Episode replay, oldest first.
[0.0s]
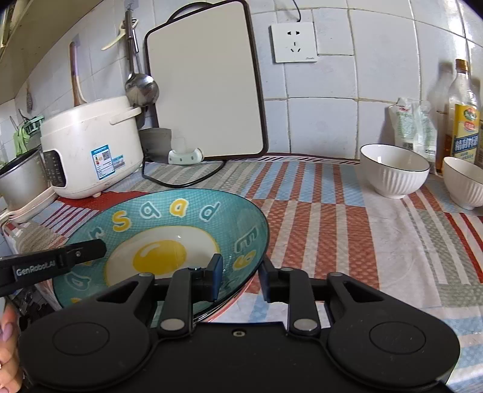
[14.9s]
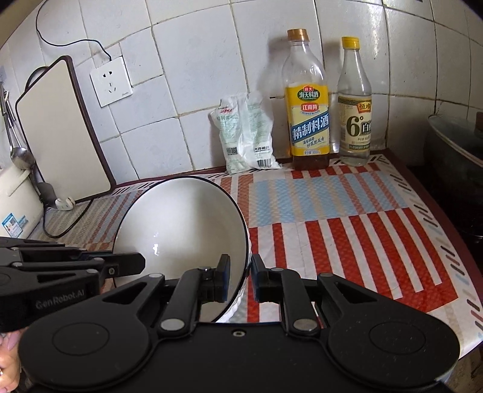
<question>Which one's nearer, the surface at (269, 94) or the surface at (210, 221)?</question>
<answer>the surface at (210, 221)</answer>
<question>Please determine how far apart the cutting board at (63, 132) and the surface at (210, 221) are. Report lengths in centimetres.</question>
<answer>50.4 centimeters</answer>
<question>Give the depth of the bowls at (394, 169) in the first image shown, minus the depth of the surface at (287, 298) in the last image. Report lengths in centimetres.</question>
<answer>16.6 centimeters</answer>
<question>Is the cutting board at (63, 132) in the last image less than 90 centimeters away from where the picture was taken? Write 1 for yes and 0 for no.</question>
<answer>1</answer>
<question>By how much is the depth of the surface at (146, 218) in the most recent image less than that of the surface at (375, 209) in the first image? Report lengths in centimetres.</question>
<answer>9.4 centimeters</answer>
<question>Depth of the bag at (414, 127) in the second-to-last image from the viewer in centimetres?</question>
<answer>32.8 centimeters</answer>
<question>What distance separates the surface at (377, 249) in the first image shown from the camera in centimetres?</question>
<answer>20.8 centimeters</answer>
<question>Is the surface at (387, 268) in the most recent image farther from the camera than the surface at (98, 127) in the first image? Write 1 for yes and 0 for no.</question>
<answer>0</answer>
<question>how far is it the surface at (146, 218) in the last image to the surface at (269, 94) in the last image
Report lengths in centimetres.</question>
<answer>34.0 centimeters</answer>
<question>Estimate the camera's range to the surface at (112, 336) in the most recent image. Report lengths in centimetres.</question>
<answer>4.6 centimeters</answer>
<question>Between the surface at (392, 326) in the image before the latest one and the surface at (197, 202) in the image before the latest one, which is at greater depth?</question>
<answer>the surface at (197, 202) in the image before the latest one</answer>
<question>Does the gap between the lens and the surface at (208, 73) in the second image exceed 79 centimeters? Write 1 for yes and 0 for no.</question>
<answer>0</answer>
